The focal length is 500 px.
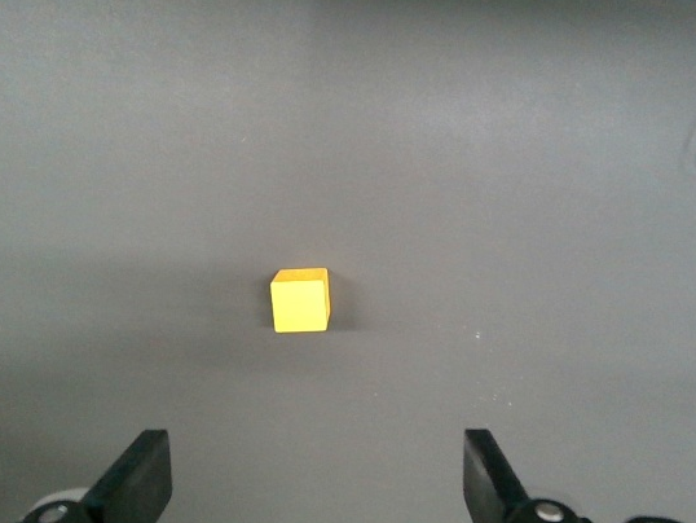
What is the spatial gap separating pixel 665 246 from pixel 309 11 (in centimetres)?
41.5

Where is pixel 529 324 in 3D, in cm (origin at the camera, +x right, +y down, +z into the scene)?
(18.9, 6.6, 52.3)

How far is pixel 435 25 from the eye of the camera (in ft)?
1.514

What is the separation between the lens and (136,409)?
0.555 metres

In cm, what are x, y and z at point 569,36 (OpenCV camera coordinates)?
(20.3, -20.5, 46.1)

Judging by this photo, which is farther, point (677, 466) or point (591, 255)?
point (677, 466)

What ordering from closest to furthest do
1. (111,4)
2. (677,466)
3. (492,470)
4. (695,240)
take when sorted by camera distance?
(492,470) < (111,4) < (695,240) < (677,466)

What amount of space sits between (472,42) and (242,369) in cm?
40.1

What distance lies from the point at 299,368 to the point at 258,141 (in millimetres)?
240

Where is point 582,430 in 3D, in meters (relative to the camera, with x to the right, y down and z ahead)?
(0.258, 0.186, 0.548)

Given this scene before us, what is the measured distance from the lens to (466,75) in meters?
0.470

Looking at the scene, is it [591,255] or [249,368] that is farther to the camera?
[249,368]

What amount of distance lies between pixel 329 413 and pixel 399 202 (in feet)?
0.798

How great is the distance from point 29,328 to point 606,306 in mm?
616

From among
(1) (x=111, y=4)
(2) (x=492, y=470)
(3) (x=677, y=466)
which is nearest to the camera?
(2) (x=492, y=470)

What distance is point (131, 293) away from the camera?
1.724 feet

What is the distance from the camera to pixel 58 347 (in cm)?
54.1

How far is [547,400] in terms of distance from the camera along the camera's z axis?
21.31 inches

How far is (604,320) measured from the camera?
520 millimetres

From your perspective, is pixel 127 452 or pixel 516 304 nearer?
pixel 127 452

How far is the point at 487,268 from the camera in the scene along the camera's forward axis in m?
0.511

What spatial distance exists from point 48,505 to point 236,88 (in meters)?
0.433

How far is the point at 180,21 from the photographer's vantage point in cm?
46.6
